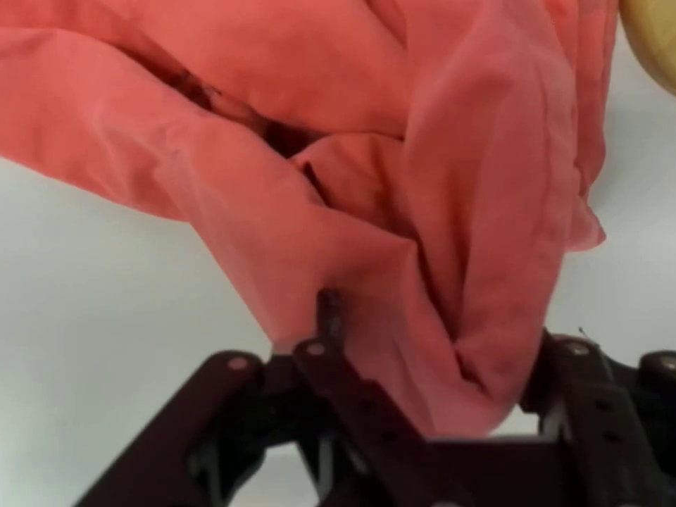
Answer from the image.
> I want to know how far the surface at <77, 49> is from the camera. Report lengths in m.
Close to 0.191m.
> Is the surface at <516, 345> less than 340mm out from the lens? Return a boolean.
True
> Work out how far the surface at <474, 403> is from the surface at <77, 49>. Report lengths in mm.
About 186mm.
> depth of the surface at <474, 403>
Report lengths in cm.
Around 13.9cm.
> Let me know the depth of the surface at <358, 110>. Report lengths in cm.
Roughly 19.6cm.
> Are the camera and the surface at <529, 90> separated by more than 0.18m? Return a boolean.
False
